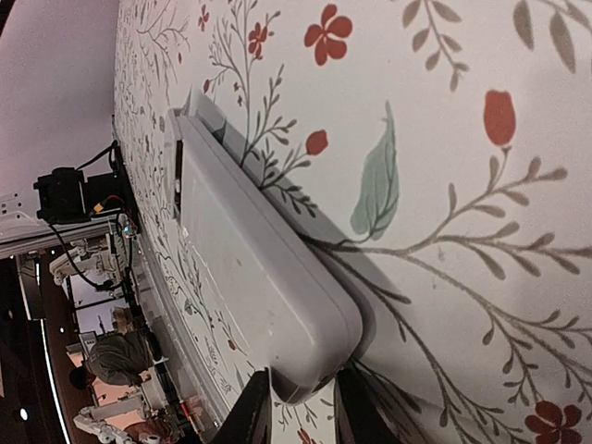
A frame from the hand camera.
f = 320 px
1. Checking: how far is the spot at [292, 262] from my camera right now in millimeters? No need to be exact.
Relative to the camera, the spot at [292, 262] sits at a depth of 83 millimeters.
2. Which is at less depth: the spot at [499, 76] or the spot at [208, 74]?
Of the spot at [499, 76] and the spot at [208, 74], the shallower in depth is the spot at [499, 76].
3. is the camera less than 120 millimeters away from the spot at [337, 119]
Yes
